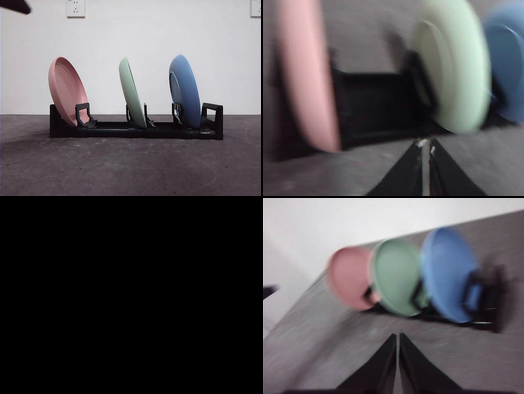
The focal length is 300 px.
The pink plate at (307, 55) lies roughly 5.8 inches from the fingertips.
